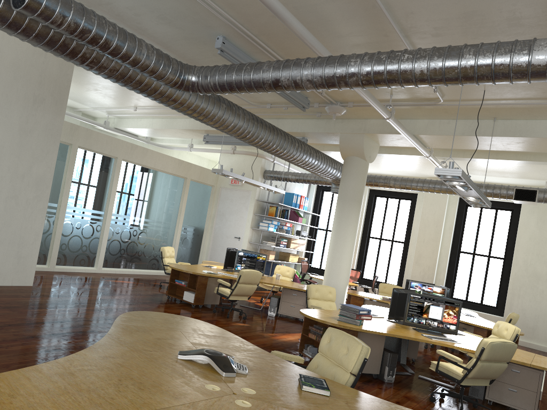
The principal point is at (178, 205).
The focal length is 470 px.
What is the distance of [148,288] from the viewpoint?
11.2m

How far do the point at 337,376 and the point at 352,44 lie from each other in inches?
170

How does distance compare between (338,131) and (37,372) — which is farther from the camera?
(338,131)

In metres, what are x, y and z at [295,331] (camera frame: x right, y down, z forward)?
(2.28, 2.47, 9.27)

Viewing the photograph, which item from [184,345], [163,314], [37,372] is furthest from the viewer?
[163,314]

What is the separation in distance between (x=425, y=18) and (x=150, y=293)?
7438mm

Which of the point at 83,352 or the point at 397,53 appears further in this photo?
the point at 397,53

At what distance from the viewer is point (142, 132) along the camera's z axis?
1446 cm

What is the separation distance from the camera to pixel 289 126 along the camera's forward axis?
422 inches

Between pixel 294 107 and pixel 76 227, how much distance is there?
584cm

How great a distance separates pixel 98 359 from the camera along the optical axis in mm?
3172

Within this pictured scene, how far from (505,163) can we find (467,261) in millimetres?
10895

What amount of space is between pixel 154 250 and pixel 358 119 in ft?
22.3

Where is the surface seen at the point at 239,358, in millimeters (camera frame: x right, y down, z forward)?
(485, 1237, 3814)

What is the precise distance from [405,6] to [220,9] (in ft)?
6.85

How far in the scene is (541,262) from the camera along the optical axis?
13.0 meters

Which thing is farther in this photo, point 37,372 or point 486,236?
point 486,236

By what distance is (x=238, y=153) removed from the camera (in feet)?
47.4

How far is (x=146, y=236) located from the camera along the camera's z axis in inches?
534

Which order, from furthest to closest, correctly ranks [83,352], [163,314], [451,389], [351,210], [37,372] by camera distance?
[351,210] > [451,389] > [163,314] > [83,352] > [37,372]

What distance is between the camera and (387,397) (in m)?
6.02

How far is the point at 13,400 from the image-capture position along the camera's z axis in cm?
232

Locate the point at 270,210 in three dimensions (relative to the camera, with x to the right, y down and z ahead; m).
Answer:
(2.87, 0.18, 14.93)
